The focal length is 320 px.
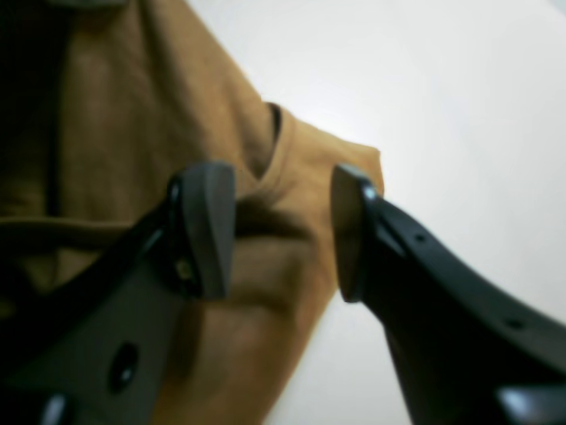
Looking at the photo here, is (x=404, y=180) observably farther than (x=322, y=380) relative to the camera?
Yes

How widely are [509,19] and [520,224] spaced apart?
0.854ft

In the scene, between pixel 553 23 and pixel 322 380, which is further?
pixel 553 23

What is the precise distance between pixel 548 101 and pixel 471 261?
0.205 m

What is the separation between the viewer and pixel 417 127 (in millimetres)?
265

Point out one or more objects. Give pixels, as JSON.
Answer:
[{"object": "shirt", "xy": [109, 148]}, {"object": "collar", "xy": [276, 123]}]

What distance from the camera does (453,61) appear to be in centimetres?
30.7

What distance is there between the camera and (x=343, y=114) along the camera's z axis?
0.256m

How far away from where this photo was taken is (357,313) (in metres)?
0.190

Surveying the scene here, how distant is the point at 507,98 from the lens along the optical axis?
0.299 metres

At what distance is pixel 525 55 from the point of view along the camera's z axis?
332 mm

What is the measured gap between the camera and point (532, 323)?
0.052m

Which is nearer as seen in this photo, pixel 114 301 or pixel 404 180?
pixel 114 301

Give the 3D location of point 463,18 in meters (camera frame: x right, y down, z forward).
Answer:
(0.190, -0.205, 0.340)

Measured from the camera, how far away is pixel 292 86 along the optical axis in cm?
25.8

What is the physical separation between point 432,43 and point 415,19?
0.113ft

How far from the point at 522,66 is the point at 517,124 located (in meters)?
0.083

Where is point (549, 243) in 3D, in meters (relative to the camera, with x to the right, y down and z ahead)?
(0.198, 0.023, 0.240)
